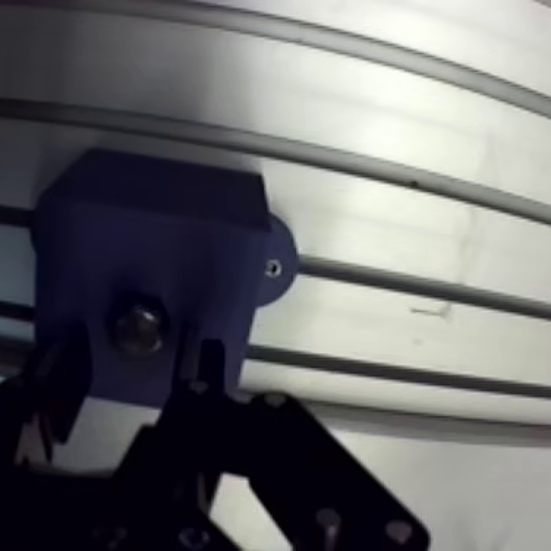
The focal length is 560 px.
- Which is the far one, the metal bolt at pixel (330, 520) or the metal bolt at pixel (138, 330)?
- the metal bolt at pixel (138, 330)
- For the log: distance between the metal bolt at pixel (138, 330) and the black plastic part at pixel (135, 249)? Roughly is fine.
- 1 inch
